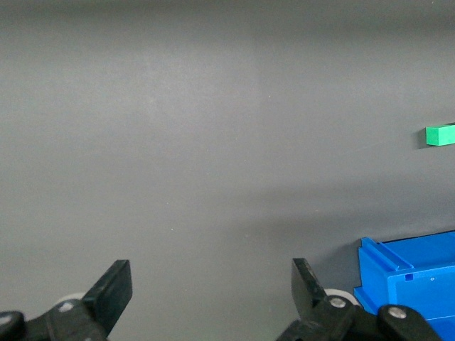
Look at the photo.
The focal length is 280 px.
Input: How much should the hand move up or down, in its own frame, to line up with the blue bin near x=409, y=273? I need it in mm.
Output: 127 millimeters down
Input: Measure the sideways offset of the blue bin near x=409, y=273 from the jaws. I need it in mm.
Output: 308 millimeters to the right
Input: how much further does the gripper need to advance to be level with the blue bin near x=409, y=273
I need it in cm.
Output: 27.7 centimeters
